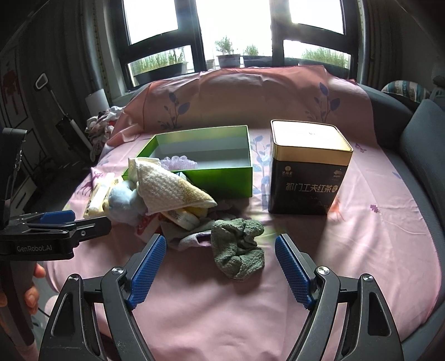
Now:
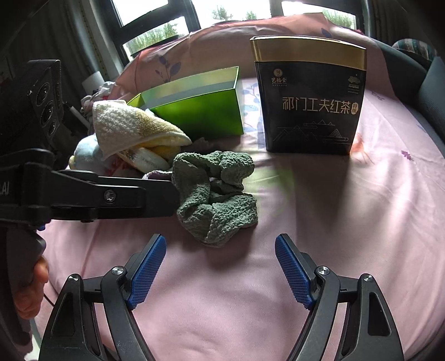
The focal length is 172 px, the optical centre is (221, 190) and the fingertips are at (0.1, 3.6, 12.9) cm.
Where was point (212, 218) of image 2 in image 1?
[241, 265]
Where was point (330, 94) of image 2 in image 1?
[319, 181]
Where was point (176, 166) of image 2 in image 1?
[215, 230]
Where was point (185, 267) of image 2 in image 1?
[220, 294]
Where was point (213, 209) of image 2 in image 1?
[241, 260]
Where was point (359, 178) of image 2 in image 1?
[332, 233]
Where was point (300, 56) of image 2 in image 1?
[303, 159]
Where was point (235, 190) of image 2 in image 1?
[252, 246]
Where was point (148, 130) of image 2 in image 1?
[190, 198]
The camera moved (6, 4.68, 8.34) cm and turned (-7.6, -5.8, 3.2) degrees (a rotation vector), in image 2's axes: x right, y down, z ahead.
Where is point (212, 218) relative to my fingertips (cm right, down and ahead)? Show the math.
In image 1: (241, 265)
Lens distortion: too large to triangulate
Depth by eye: about 14.0 cm
Right of the camera = (x - centre x) * depth / focal length = (212 - 221) * 14.0 / 172 = -0.7 cm
Down from the camera = (y - centre y) * depth / focal length = (218 - 190) * 14.0 / 172 = 2.3 cm
Offset = (right, down, depth) - fingertips = (-0.7, 2.3, 14.0) - (0.1, 3.6, 12.9) = (-0.8, -1.3, 1.1) cm
Between the fingers? maybe
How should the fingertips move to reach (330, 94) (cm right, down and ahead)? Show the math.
In image 1: (319, 181)
Lens distortion: too large to triangulate
Depth by eye: about 12.9 cm
Right of the camera: about 11.3 cm
Down from the camera: about -9.8 cm
Offset = (right, down, depth) - fingertips = (11.3, -9.8, 12.9) - (0.1, 3.6, 12.9) = (11.2, -13.4, 0.0) cm
Between the fingers? no
